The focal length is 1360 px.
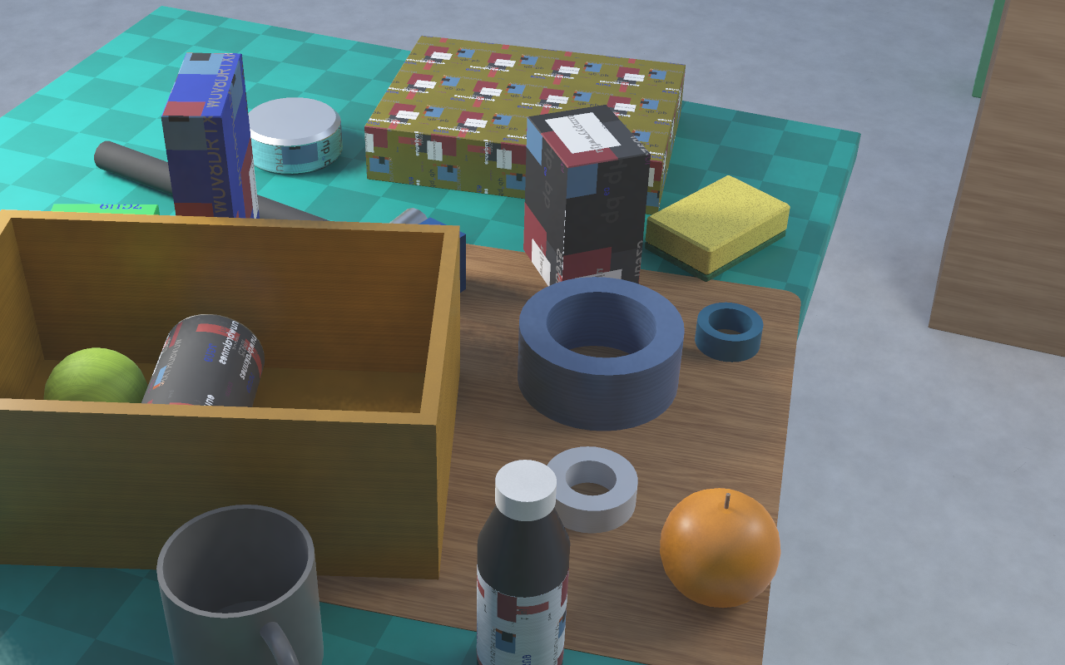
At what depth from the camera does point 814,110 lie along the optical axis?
9.241 ft

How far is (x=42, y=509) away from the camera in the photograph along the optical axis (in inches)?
30.43

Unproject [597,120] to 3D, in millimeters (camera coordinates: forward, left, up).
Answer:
(1013, -49, 158)

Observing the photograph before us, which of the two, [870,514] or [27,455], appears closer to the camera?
[27,455]

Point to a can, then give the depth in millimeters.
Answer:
(294, 135), 1156 millimeters

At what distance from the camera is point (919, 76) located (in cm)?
296.0

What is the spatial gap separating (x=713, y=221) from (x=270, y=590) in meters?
0.48

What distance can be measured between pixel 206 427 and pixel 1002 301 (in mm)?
1677

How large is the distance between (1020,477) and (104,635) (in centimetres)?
149.5

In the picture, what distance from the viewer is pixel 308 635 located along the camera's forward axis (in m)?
0.72

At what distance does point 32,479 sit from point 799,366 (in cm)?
152.8

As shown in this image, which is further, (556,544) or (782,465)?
(782,465)

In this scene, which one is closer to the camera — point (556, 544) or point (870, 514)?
point (556, 544)

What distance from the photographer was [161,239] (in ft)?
2.92

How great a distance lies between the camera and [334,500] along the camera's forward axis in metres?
0.76

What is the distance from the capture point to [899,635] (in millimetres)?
1689

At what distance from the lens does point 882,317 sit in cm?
223.1

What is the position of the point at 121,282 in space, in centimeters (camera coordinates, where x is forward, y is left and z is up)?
(91.1, 27.5, 3.4)
